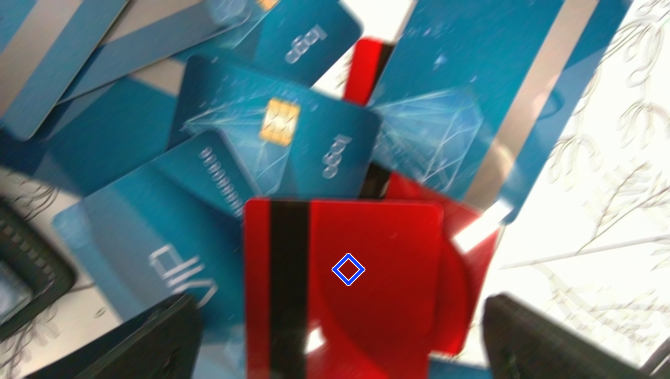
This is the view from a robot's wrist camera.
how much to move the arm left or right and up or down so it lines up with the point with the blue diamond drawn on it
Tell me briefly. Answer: Slide 0.1 centimetres right and 1.2 centimetres up.
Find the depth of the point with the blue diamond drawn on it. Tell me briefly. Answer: Approximately 9.4 centimetres.
